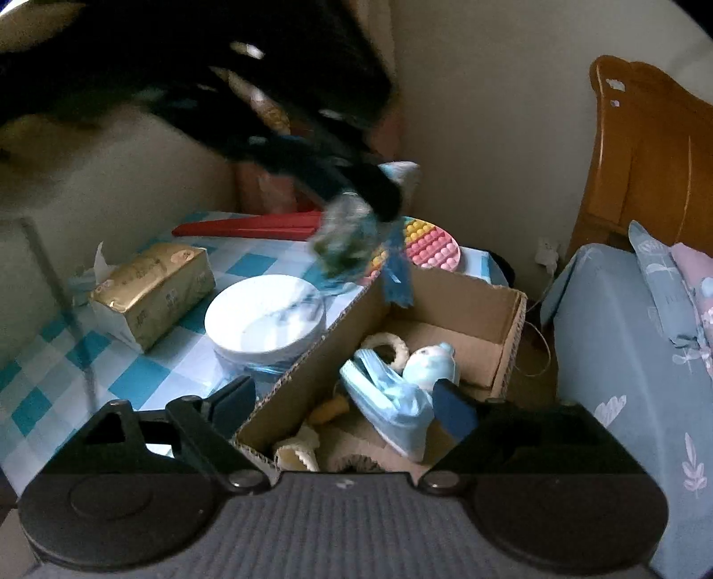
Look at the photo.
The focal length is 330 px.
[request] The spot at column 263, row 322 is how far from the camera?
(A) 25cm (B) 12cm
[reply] A
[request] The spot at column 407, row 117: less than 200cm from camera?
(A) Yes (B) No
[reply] A
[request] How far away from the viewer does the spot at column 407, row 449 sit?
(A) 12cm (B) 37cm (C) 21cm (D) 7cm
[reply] C
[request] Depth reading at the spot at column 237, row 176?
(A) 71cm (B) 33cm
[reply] A
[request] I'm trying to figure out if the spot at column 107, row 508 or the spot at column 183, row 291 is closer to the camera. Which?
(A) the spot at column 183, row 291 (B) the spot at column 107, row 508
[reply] B
